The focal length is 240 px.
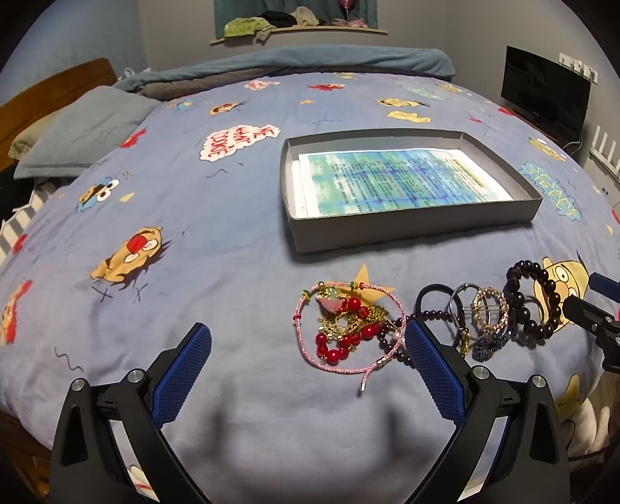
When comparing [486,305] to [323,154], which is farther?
[323,154]

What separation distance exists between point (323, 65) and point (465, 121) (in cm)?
80.9

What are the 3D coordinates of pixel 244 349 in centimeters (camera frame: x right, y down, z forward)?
(-4.7, 6.9, 15.7)

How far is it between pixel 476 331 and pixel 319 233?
15.2 cm

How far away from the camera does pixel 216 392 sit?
0.139 m

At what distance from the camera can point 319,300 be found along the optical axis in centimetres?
17.7

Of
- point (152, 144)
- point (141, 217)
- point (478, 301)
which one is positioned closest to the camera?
point (478, 301)

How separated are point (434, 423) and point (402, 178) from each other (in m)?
0.262

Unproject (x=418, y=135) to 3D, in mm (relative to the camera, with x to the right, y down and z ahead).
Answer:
(168, -180, 315)

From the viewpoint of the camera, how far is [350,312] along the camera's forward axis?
0.173 m

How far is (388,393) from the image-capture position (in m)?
0.138

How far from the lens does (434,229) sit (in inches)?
7.70

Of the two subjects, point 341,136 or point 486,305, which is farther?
point 341,136

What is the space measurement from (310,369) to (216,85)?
1208 mm

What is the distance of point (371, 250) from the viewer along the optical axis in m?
0.201

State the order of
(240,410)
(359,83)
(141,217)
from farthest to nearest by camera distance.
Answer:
(359,83) → (141,217) → (240,410)

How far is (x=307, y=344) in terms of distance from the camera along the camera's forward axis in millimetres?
159

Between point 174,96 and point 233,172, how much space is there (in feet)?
3.336

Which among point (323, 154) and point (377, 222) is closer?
point (377, 222)

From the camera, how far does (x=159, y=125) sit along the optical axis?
57.3 centimetres

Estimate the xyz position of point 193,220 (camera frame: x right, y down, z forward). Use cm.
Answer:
(-13.8, -3.8, 26.0)

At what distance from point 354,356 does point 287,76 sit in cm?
114.3

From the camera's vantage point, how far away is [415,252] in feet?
0.640
